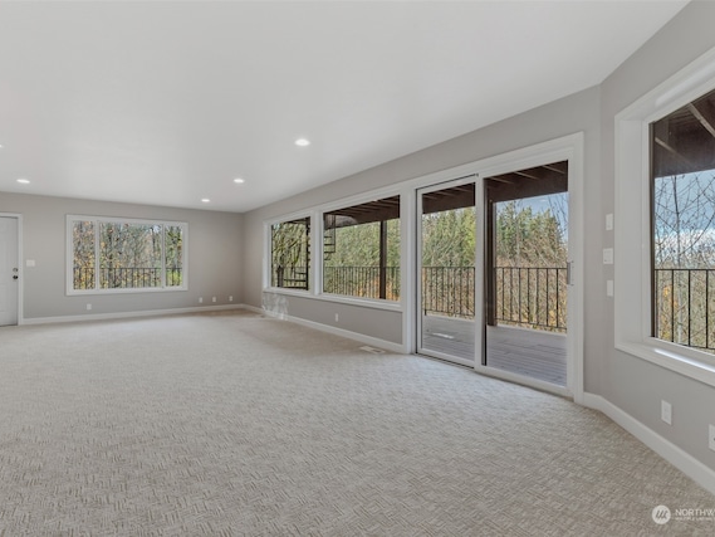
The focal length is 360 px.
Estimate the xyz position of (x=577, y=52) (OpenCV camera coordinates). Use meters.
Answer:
(1.39, -1.37, 2.37)

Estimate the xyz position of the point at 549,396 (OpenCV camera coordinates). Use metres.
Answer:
(1.60, 1.07, 3.10)

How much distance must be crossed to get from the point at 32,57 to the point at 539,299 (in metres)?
4.65

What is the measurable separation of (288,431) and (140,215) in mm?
6927

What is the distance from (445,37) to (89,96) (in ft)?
8.73

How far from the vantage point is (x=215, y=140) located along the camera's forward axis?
3.80 metres

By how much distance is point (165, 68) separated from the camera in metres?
2.41

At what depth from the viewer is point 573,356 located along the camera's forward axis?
118 inches

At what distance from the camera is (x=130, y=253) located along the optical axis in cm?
754

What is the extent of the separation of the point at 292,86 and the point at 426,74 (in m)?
0.98

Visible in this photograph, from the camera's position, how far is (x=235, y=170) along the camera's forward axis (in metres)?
5.02

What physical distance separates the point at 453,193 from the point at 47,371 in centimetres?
475

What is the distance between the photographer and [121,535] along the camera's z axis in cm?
145

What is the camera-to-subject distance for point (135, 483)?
5.88ft

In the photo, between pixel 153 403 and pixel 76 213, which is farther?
pixel 76 213

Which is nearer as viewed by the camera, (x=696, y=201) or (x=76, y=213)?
(x=696, y=201)

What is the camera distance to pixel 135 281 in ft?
24.8

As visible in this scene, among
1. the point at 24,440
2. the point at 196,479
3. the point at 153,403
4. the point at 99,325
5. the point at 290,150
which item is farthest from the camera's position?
the point at 99,325

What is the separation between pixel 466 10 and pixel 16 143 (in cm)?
465

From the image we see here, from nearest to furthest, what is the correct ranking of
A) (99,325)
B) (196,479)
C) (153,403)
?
(196,479) → (153,403) → (99,325)

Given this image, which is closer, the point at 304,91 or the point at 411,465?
the point at 411,465

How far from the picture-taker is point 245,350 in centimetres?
461

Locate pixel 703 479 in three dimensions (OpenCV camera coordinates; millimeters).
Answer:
(1727, 1058, 1896)
